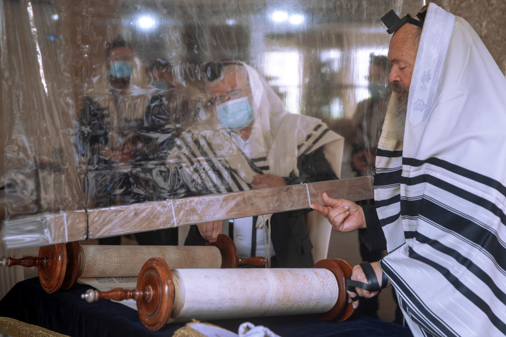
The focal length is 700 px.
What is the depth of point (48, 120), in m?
2.208
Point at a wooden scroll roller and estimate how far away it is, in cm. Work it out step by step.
Location: (235, 293)
Edges: (81, 295), (344, 289)
Size in the image = sqrt((344 - 81)^2 + (295 - 289)^2) = 263 px
Actual size: about 85.5 cm
Depth = focal length * actual size / size in the image = 700 * 85.5 / 263 = 227.6 cm
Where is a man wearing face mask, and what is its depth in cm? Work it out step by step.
Location: (258, 161)
Edges: (231, 61), (284, 267)
Size in the image = sqrt((284 - 231)^2 + (267 - 61)^2) = 213 px
Actual size: about 81.7 cm
Depth = focal length * actual size / size in the image = 700 * 81.7 / 213 = 268.5 cm
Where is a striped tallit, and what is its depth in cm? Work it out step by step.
Location: (263, 143)
Edges: (181, 162), (327, 127)
Size in the image = sqrt((327 - 181)^2 + (162 - 127)^2) = 150 px
Actual size: about 56.9 cm
Depth = focal length * actual size / size in the image = 700 * 56.9 / 150 = 265.5 cm
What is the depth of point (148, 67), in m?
2.367
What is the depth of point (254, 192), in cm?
262.3
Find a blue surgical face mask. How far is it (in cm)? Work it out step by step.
Location: (235, 113)
Edges: (217, 115), (252, 111)
Size in the image = sqrt((252 - 217)^2 + (115 - 111)^2) = 35 px
Actual size: about 13.0 cm
Depth = focal length * actual size / size in the image = 700 * 13.0 / 35 = 260.0 cm
